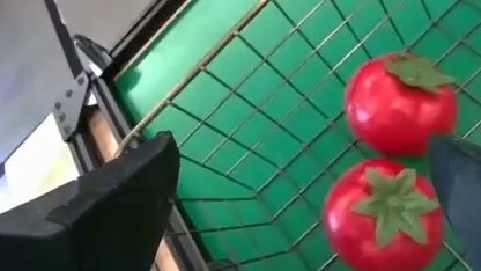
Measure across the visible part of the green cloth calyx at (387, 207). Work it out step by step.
Actual size ~ 4.3 cm
Endpoints: (353, 207), (434, 209)
Size in pixels = sqrt((434 - 353)**2 + (209 - 207)**2) = 81 px
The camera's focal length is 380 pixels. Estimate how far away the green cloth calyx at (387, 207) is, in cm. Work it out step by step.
Depth = focal length * actual size / size in pixels = 380 * 4.3 / 81 = 20.2 cm
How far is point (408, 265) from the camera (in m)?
0.20
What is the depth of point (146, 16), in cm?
43.4
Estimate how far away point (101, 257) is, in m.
0.07
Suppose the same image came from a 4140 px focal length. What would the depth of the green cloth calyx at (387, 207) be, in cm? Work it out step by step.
Depth = focal length * actual size / size in pixels = 4140 * 4.3 / 81 = 219.8 cm
